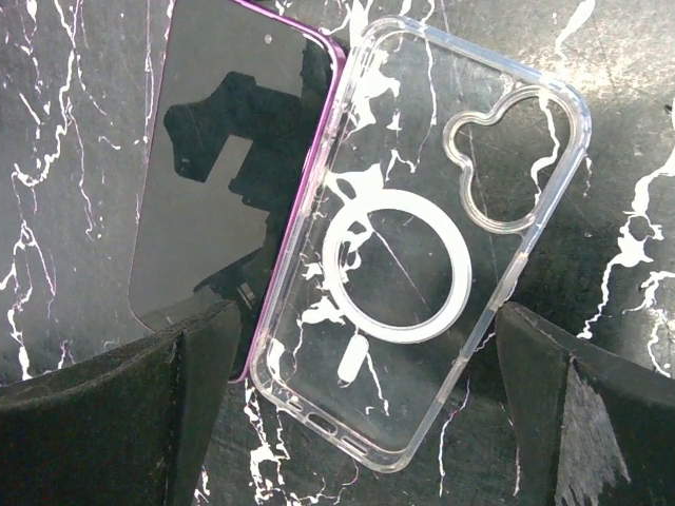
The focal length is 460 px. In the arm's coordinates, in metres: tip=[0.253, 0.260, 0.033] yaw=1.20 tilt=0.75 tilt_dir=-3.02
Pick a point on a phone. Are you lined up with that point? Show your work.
Phone: pixel (252, 65)
Spot straight below the gripper: (387, 295)
Offset right in the picture ≈ -0.048 m
Offset up in the picture ≈ 0.080 m
Picture right, in the arm's axes = (cos(yaw), sin(yaw)) = (cos(1.20), sin(1.20)) = (0.362, 0.932)
Picture up, in the arm's axes = (-sin(yaw), cos(yaw)) = (-0.932, 0.362)
Move = offset right × picture right + offset up × picture up = -0.048 × (0.362, 0.932) + 0.080 × (-0.932, 0.362) = (-0.092, -0.016) m
Goal = tip + move = (0.253, 0.260) + (-0.092, -0.016) = (0.161, 0.244) m
Length of the move = √((-0.092)² + (-0.016)²) = 0.093 m
Lined up (within 0.02 m)? 0.093 ≥ 0.02, so no
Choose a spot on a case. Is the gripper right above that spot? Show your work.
Case: pixel (402, 263)
Spot straight below the gripper: (387, 295)
Offset right in the picture ≈ 0.005 m
Offset up in the picture ≈ 0.013 m
Picture right, in the arm's axes = (cos(yaw), sin(yaw)) = (cos(1.20), sin(1.20)) = (0.362, 0.932)
Picture up, in the arm's axes = (-sin(yaw), cos(yaw)) = (-0.932, 0.362)
Move = offset right × picture right + offset up × picture up = 0.005 × (0.362, 0.932) + 0.013 × (-0.932, 0.362) = (-0.010, 0.009) m
Goal = tip + move = (0.253, 0.260) + (-0.010, 0.009) = (0.243, 0.269) m
Length of the move = √((-0.010)² + 0.009²) = 0.013 m
Lined up (within 0.02 m)? 0.013 < 0.02, so yes
